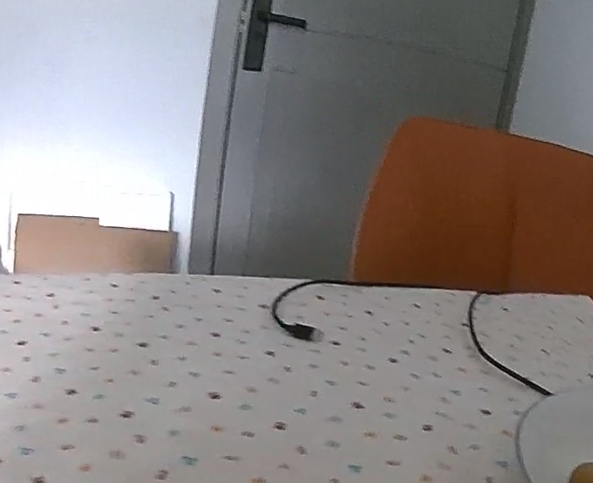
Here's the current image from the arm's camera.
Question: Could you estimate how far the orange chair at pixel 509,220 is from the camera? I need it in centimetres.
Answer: approximately 83.2 centimetres

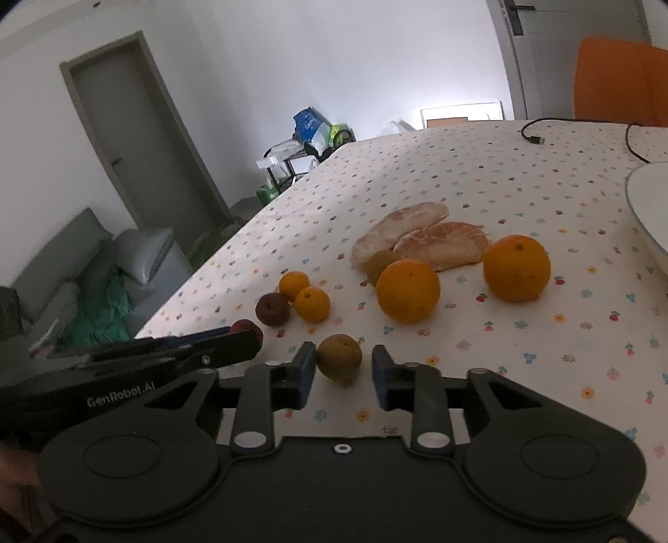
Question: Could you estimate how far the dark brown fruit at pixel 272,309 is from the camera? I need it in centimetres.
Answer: approximately 22.2 centimetres

